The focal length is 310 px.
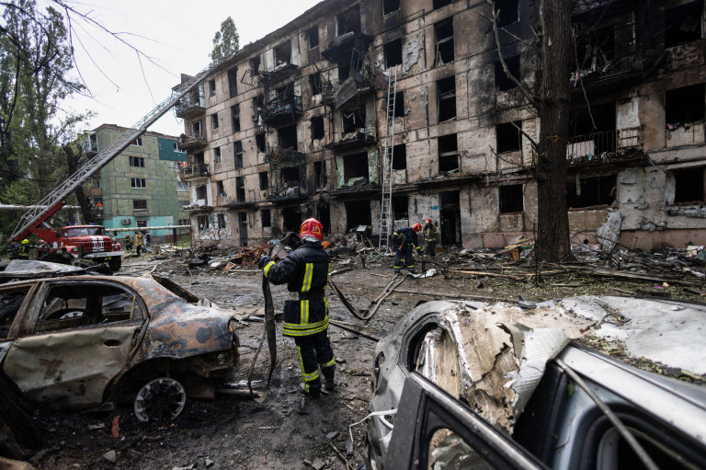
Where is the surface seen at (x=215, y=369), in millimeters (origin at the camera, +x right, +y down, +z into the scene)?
(-1386, 1353, 3123)

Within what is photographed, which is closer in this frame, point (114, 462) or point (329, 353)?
point (114, 462)

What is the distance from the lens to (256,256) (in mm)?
16984

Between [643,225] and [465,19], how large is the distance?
12.8 metres

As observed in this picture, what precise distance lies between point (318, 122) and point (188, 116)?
1507 centimetres

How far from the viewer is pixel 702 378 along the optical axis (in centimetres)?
109

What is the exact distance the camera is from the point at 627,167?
12914 mm

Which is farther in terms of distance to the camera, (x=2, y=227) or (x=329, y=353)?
(x=2, y=227)

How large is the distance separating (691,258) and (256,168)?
24.9 meters

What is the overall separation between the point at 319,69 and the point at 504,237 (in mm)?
16124

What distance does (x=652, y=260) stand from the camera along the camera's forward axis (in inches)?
399

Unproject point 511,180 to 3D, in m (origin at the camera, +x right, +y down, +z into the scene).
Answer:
(7.75, -2.65, 15.13)

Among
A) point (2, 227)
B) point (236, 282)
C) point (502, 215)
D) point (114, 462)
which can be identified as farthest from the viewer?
point (2, 227)

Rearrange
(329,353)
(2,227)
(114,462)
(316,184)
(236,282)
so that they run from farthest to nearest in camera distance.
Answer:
1. (2,227)
2. (316,184)
3. (236,282)
4. (329,353)
5. (114,462)

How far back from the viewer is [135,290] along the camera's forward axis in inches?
126

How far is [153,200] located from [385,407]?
43.5 metres

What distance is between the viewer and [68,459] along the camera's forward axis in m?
2.57

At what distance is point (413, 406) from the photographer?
1.33 m

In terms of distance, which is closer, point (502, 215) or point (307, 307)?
point (307, 307)

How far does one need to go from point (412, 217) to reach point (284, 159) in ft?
34.1

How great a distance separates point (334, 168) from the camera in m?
21.0

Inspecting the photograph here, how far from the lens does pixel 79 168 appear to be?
797 inches

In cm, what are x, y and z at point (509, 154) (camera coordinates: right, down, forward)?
(771, -394, 1524)
